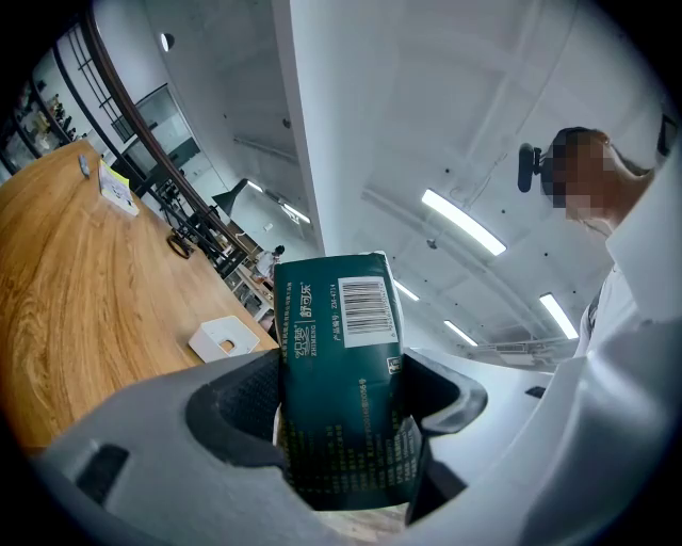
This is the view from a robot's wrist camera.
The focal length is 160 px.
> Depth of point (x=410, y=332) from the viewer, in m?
4.756 m
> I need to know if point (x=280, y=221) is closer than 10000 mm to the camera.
yes
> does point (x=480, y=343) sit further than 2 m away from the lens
yes
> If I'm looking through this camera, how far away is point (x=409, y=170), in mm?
2293 mm
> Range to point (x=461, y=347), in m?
4.547 m
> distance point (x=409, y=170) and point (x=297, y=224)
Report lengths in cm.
398.3 cm
